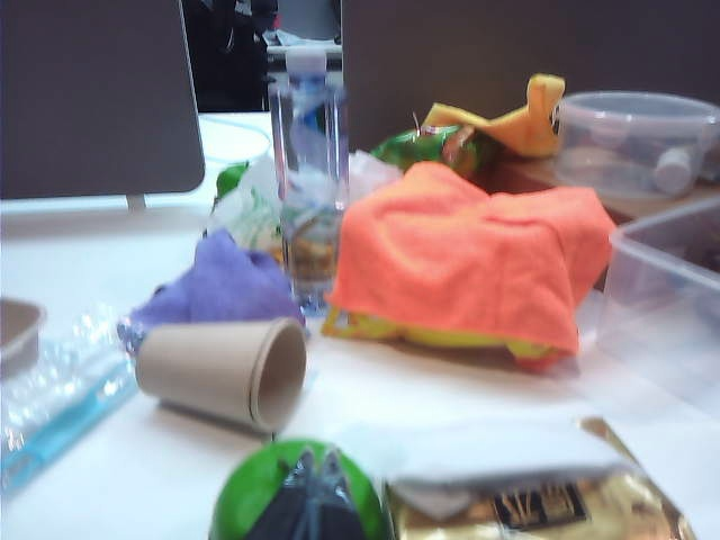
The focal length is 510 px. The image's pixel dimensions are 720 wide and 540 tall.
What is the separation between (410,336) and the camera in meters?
0.402

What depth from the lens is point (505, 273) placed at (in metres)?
0.360

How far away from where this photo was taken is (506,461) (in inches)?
8.67

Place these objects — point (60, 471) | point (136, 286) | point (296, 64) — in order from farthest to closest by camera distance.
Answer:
1. point (136, 286)
2. point (296, 64)
3. point (60, 471)

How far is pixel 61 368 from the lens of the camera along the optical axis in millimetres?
343

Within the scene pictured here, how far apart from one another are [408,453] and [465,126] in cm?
41.6

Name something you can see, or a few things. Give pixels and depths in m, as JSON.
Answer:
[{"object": "paper cup", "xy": [225, 371], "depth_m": 0.292}, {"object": "green pepper", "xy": [253, 496], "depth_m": 0.209}, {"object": "box", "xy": [663, 293], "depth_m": 0.351}]

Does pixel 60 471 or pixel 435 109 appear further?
pixel 435 109

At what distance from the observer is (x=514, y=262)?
0.360m

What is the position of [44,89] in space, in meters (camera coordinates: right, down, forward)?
(-0.359, -0.203, 0.566)

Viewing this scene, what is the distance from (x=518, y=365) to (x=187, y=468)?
0.244 m

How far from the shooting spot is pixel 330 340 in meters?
0.421

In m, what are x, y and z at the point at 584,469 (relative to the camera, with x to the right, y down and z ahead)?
(0.094, 0.086, 0.223)

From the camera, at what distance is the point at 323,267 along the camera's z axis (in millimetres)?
419

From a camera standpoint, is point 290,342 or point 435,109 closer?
point 290,342

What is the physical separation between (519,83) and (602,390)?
0.465 m

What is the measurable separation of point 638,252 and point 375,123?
414 mm

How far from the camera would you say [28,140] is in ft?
1.943
